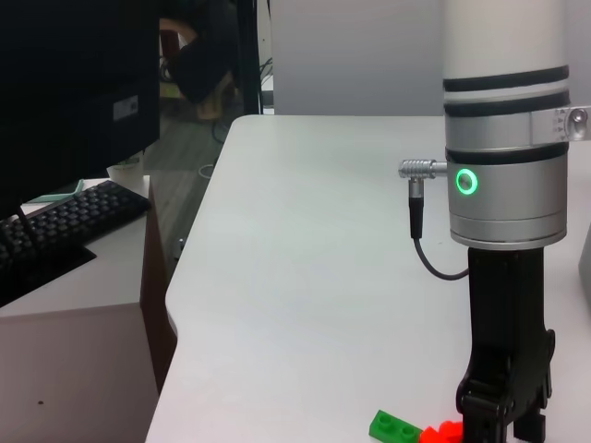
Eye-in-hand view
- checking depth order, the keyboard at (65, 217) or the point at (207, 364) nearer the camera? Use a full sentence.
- Weighing the keyboard at (65, 217) against the point at (207, 364) for camera distance, the nearer is the point at (207, 364).
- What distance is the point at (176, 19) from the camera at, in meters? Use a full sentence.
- The depth of the point at (176, 19) is 2.346 m.
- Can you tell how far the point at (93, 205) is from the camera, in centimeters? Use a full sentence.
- Seen from the camera, the point at (93, 205) lies at a depth of 96.0 cm.
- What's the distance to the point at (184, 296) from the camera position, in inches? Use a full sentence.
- Measured from the camera, the point at (184, 296) is 19.4 in away.
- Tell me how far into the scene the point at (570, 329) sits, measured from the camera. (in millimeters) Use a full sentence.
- Looking through the camera, the point at (570, 329) is about 443 mm away.
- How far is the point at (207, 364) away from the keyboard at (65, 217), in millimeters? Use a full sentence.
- The 3D distance between the point at (207, 364) and the keyboard at (65, 217) comes to 606 mm.
